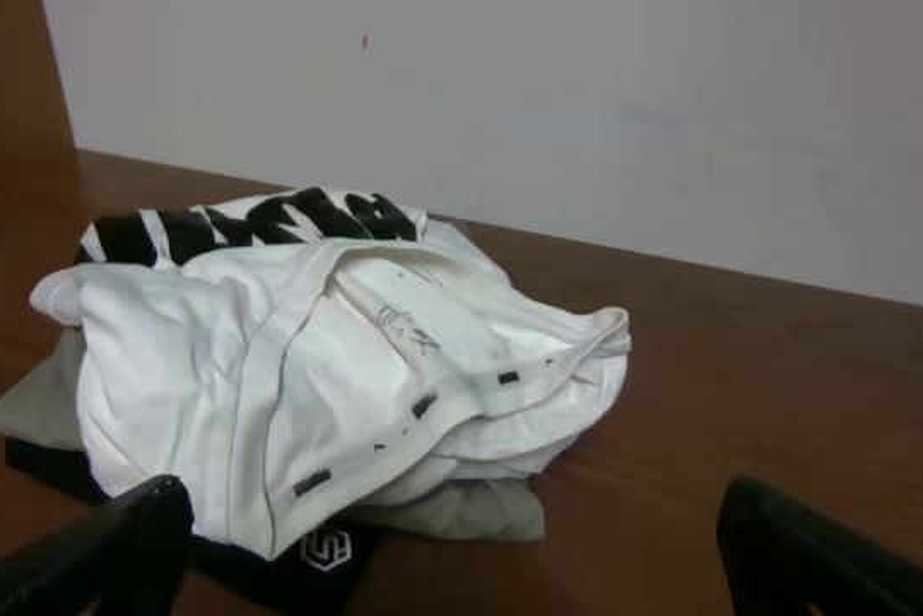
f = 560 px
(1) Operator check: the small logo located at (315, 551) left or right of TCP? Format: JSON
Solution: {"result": "left"}
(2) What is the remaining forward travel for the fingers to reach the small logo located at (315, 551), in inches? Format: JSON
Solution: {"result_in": 3.8}
